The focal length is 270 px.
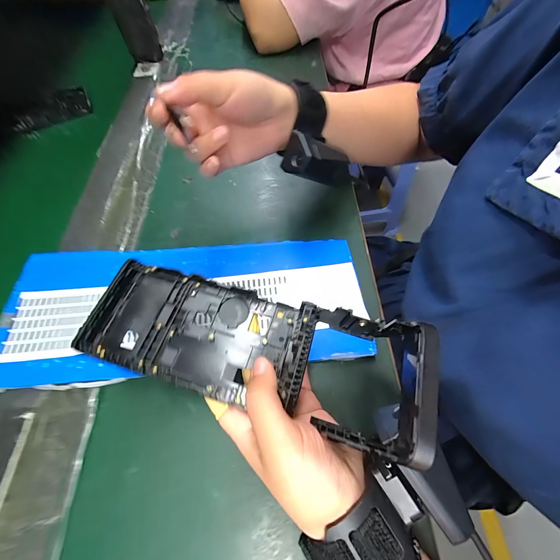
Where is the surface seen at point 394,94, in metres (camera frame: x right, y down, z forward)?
(0.128, -0.208, 0.298)

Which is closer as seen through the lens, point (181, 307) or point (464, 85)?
point (181, 307)

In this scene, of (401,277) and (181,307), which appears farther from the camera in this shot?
(401,277)

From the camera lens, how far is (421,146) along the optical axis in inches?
12.63

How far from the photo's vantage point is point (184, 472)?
19.5 cm

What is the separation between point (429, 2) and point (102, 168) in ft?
2.412

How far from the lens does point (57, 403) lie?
21.8 centimetres

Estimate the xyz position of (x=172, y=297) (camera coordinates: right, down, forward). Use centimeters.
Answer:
(-8.0, 1.3, 19.7)

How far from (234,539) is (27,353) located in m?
0.221

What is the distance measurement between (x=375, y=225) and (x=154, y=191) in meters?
0.953

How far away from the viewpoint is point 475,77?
22.2 centimetres

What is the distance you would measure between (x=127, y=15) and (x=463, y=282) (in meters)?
0.604

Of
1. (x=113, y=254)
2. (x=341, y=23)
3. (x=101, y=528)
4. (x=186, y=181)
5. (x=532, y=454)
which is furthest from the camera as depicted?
(x=341, y=23)

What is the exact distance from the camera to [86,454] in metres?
0.201

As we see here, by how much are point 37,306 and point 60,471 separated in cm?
14.2

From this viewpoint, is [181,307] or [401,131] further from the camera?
[401,131]

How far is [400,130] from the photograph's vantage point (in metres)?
0.304

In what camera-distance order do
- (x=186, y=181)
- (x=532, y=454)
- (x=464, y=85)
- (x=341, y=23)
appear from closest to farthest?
1. (x=532, y=454)
2. (x=464, y=85)
3. (x=186, y=181)
4. (x=341, y=23)

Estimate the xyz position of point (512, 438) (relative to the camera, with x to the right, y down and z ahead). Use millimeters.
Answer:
(130, 89, 149)

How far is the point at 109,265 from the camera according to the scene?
275 mm

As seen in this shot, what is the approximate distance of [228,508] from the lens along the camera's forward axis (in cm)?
18.6

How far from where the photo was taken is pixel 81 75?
82.4 cm

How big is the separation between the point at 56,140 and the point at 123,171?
231 mm
